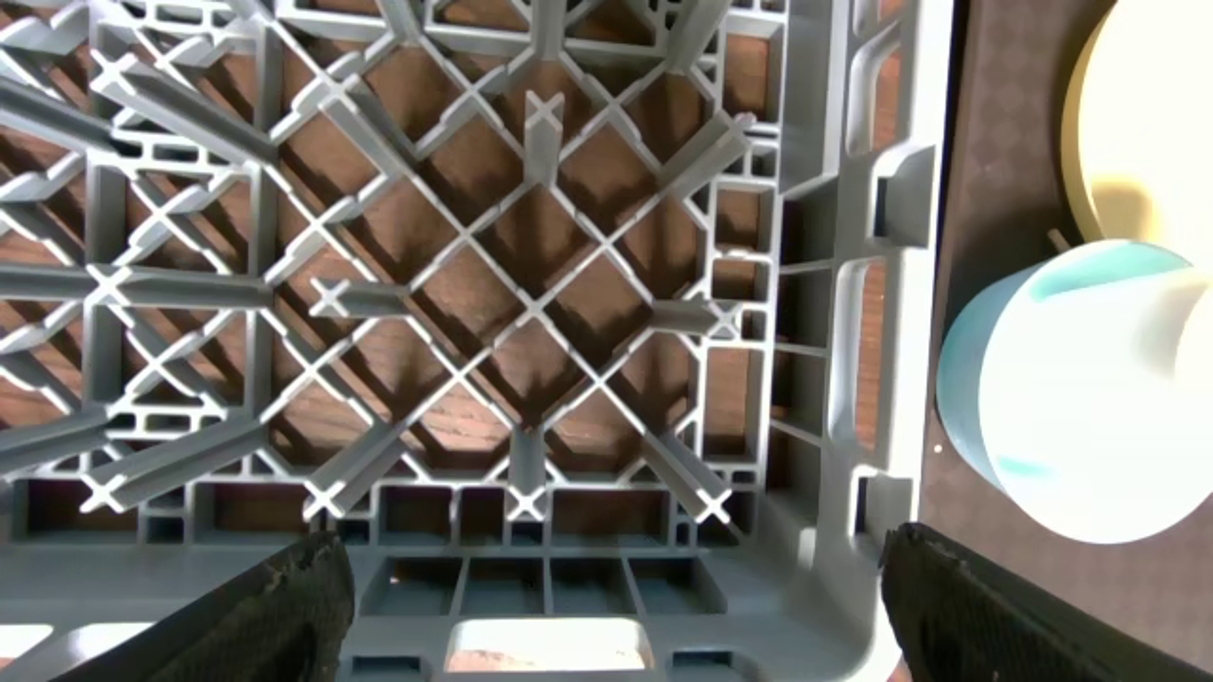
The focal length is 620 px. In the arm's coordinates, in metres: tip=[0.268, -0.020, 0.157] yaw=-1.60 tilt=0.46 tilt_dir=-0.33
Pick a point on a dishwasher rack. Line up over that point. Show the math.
Dishwasher rack: at (567, 379)
Going straight down, the gripper lands at: (550, 414)
Gap right in the picture ≈ 0.008 m
Gap up in the picture ≈ 0.014 m
Picture right, in the arm's axes = (cos(yaw), sin(yaw)) = (cos(-1.60), sin(-1.60)) = (-0.029, -1.000)
Picture up, in the arm's axes = (-sin(yaw), cos(yaw)) = (1.000, -0.029)
Move = gap right × picture right + gap up × picture up = 0.008 × (-0.029, -1.000) + 0.014 × (1.000, -0.029) = (0.014, -0.008) m
Target = tip + move = (0.268, -0.020) + (0.014, -0.008) = (0.282, -0.028) m
Length of the move = √(0.014² + (-0.008)²) = 0.016 m
Lined up before the move (within 0.02 m)? 0.016 < 0.02, so yes
